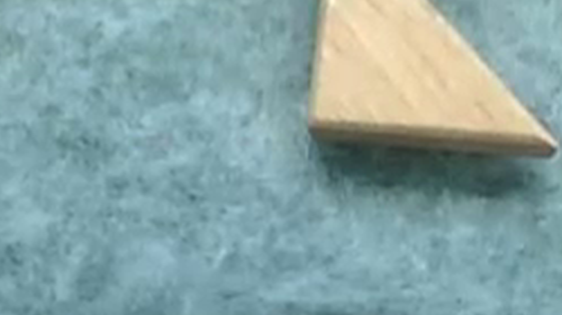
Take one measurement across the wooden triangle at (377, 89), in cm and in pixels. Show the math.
Physical size ≈ 2.5 cm
Opposite edges: (324, 138), (450, 23)
Size in the image = √((450 − 324)² + (138 − 23)²) = 171 px
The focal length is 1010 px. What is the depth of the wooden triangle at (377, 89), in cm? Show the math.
Distance = focal length × physical size / size in the image = 1010 × 2.5 / 171 = 14.8 cm
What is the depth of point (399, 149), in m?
0.151
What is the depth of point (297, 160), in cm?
15.1
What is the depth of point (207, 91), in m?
0.153
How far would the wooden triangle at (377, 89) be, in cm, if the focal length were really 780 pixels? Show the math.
Distance = focal length × physical size / size in the image = 780 × 2.5 / 171 = 11.4 cm
